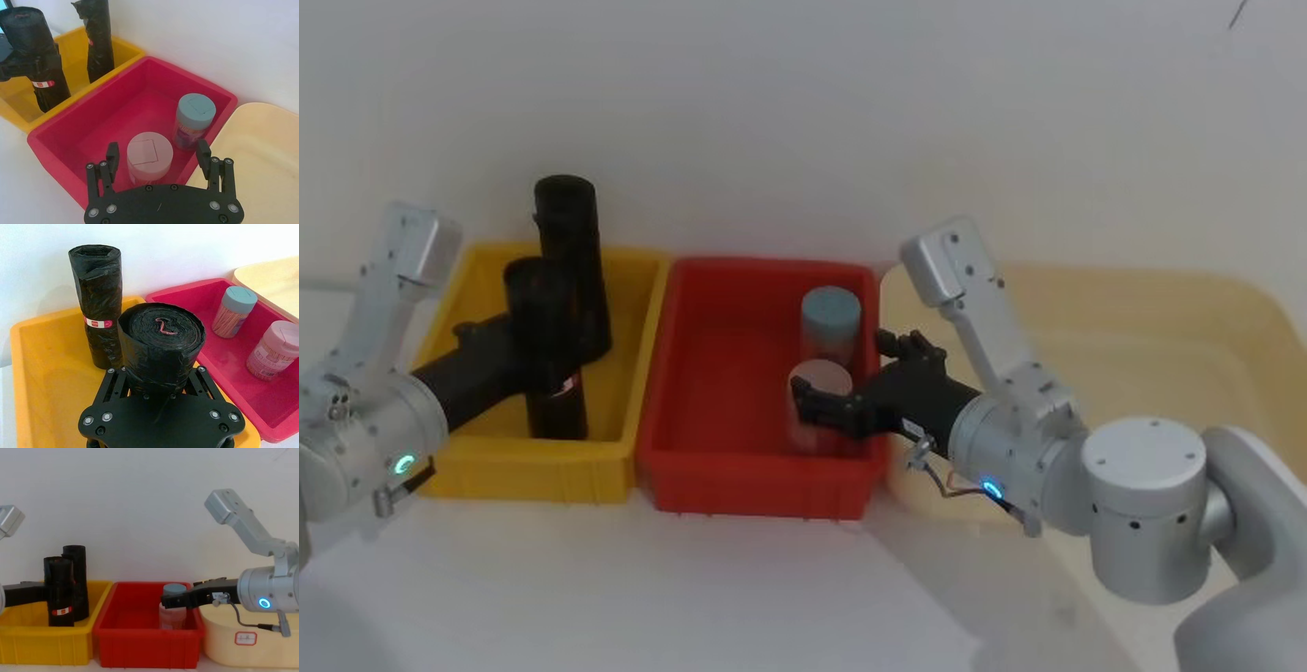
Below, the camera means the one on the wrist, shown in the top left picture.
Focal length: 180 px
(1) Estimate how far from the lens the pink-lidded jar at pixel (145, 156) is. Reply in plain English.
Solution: The distance from the camera to the pink-lidded jar at pixel (145, 156) is 18.8 centimetres.
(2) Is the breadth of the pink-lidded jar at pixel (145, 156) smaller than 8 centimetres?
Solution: Yes.
